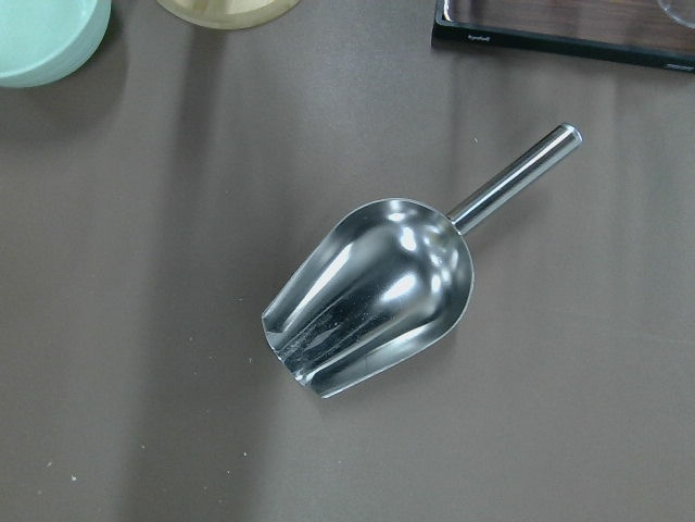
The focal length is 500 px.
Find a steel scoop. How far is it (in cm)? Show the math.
Position in the image: (368, 293)
Edge pixels: (283, 365), (576, 130)
Span in pixels = √((576 - 283)² + (365 - 130)²) = 376 px
Physical span ≈ 23.7 cm
Distance from the camera = focal length × physical span / span in pixels = 500 × 23.7 / 376 = 31.5 cm
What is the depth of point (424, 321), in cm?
32.3
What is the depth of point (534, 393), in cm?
34.7
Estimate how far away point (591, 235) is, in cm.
35.7
